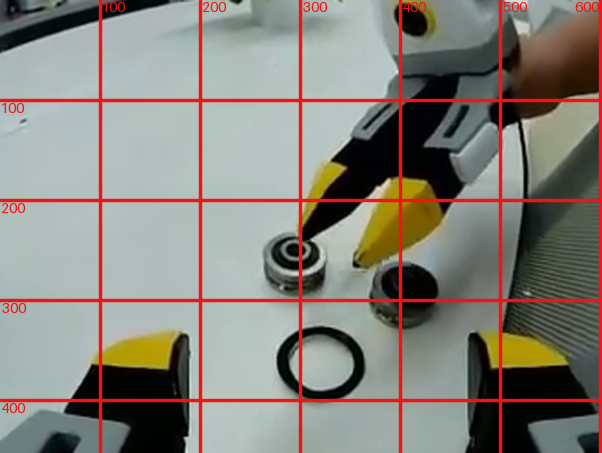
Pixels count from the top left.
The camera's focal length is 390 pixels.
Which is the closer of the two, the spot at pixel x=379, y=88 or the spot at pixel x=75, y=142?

the spot at pixel x=75, y=142

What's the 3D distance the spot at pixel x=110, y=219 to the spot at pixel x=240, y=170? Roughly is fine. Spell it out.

one hundred thirty-one millimetres

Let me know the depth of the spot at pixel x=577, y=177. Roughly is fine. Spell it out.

two hundred eighty-six millimetres

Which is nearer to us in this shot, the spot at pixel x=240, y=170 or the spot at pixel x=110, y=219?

the spot at pixel x=110, y=219

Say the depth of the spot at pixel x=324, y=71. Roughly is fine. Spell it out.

five hundred eighty-three millimetres

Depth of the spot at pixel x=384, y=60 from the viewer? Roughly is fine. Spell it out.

six hundred fifty-six millimetres

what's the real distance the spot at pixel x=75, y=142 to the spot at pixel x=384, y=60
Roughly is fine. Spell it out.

five hundred forty-four millimetres

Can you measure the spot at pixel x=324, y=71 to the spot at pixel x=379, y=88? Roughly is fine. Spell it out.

one hundred one millimetres

